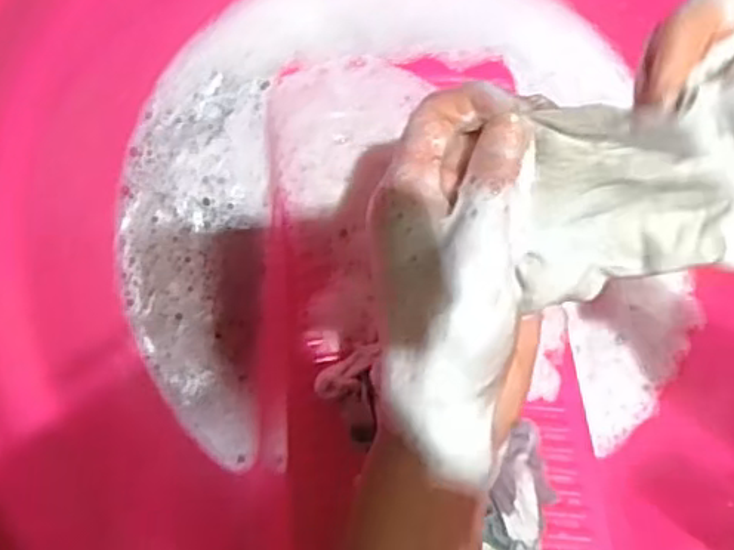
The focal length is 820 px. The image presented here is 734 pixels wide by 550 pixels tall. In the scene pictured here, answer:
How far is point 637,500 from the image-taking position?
0.488m

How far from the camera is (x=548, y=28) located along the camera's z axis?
52.0cm

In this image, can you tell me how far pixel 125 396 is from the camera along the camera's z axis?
47.3 cm

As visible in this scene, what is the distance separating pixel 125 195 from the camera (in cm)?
49.9

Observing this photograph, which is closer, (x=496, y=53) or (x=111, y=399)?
(x=111, y=399)

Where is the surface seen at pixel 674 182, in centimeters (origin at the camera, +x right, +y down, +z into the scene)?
(10.1, -3.2, 27.8)

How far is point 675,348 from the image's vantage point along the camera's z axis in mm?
523

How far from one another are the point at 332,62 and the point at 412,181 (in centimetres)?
22.9

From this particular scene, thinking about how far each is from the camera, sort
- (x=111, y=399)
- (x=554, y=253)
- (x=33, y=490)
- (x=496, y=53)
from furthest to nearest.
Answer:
(x=496, y=53), (x=111, y=399), (x=33, y=490), (x=554, y=253)

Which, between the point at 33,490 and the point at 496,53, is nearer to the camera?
the point at 33,490

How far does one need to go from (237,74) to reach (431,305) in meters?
0.274

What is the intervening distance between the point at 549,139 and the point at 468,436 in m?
0.110

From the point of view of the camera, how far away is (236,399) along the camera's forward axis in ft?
1.676

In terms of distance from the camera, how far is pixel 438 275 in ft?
0.963

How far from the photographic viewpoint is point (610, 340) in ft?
1.731

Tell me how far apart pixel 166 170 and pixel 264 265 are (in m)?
0.085

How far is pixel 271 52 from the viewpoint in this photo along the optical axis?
506 mm

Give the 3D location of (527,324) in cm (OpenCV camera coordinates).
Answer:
(6.1, 1.7, 33.0)

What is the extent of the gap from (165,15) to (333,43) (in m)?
0.108

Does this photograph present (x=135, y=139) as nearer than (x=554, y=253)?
No

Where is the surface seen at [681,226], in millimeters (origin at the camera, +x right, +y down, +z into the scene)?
(110, -19, 297)

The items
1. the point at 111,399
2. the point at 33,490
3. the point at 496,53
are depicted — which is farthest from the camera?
the point at 496,53

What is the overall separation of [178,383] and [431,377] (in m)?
0.252
